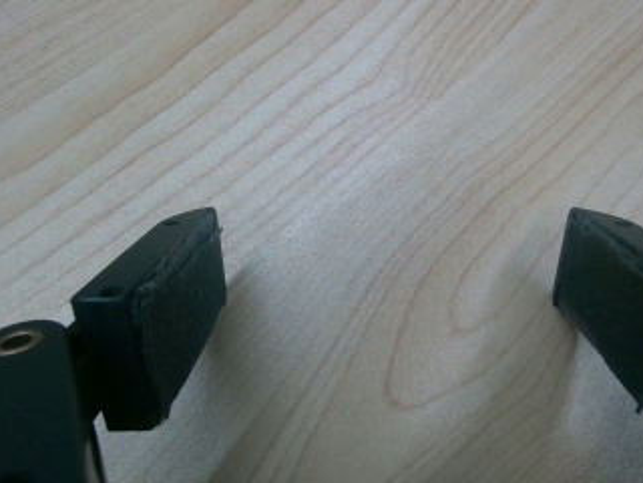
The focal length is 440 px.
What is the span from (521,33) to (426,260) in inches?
3.44

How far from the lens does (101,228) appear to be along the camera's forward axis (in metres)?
0.114

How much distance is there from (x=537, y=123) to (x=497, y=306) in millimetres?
57

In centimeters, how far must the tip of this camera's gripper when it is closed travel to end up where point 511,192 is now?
3.4

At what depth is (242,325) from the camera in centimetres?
10.1

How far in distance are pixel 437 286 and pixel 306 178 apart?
0.145ft

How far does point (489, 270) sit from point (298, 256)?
46 millimetres

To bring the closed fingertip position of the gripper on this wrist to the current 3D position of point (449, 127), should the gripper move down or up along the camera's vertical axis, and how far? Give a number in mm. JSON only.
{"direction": "up", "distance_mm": 34}

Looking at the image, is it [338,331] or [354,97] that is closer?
[338,331]

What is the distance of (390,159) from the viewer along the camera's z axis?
4.62 inches

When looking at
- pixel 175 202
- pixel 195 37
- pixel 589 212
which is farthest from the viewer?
pixel 195 37

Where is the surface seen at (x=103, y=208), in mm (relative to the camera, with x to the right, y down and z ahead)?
(-56, -9, 117)

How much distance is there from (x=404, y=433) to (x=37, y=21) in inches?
6.59

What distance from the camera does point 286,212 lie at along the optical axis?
11.3 centimetres

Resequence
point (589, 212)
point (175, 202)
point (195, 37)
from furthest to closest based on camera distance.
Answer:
point (195, 37) → point (175, 202) → point (589, 212)

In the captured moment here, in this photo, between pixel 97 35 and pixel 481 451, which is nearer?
pixel 481 451

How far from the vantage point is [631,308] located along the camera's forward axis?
0.068 metres

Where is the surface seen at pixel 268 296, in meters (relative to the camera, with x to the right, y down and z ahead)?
(-0.012, 0.013, 0.104)

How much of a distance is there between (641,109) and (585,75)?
19 millimetres

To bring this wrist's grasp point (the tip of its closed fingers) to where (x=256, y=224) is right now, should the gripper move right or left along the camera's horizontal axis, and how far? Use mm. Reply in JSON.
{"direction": "left", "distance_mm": 35}

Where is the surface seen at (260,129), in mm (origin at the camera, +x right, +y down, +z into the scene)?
(-17, -31, 124)

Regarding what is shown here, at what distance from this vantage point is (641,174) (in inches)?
4.34

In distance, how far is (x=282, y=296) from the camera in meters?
0.103

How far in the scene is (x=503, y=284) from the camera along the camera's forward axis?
0.330 feet

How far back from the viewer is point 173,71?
13.6cm

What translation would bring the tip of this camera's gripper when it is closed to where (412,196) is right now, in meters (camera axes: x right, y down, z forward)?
(0.005, -0.014, 0.002)
